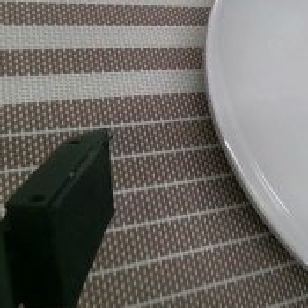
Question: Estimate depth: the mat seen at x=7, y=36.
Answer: Estimated at 15.0cm.

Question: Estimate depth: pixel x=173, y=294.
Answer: Estimated at 13.2cm.

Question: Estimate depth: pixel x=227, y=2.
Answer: Estimated at 16.3cm.

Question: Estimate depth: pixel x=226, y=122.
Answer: Estimated at 13.8cm.

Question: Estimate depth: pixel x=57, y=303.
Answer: Estimated at 7.5cm.

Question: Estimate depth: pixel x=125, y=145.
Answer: Estimated at 14.6cm.

